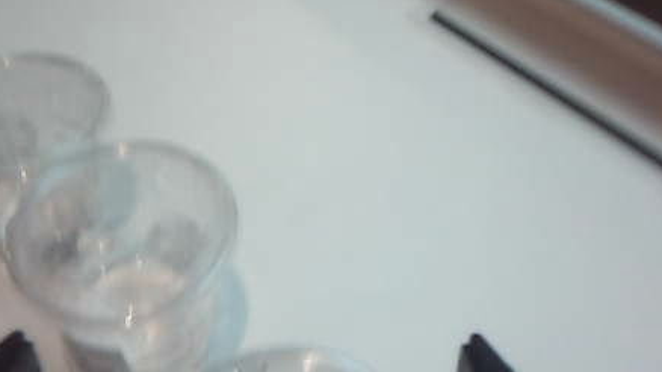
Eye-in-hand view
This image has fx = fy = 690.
Seen from the wrist camera, the shortest cup at 121,230 is offset from the fingertips by 3 inches left.
To be level with the shortest cup at 121,230, the gripper must still advance 6 inches.
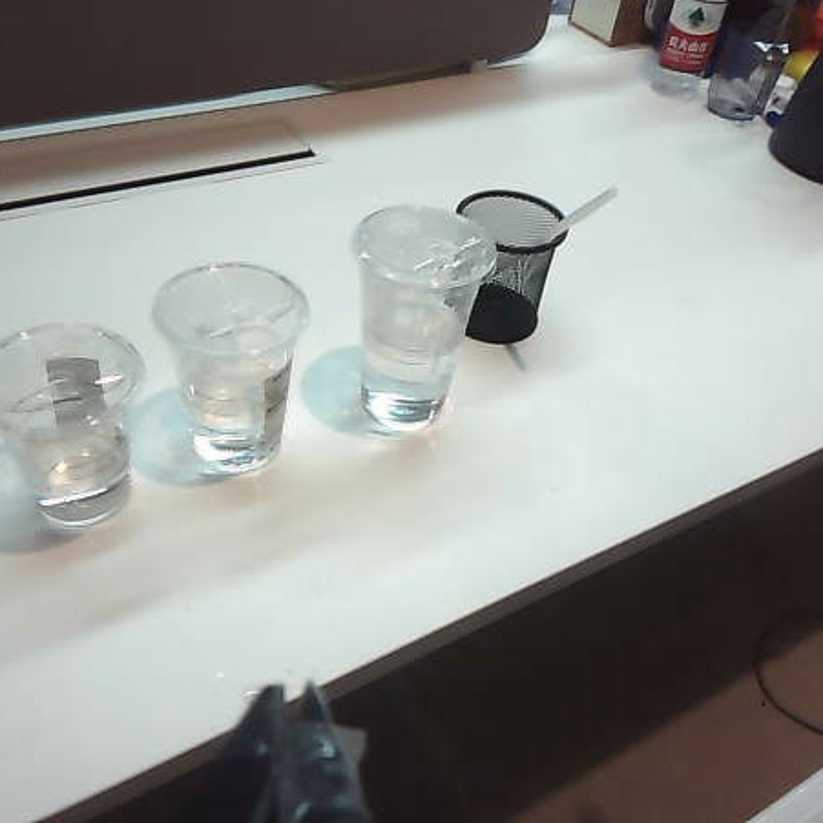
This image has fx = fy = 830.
Seen from the wrist camera, the shortest cup at 53,385 is offset from the fingertips by 7 inches left.
To be level with the shortest cup at 53,385, the gripper must still advance 14 inches.
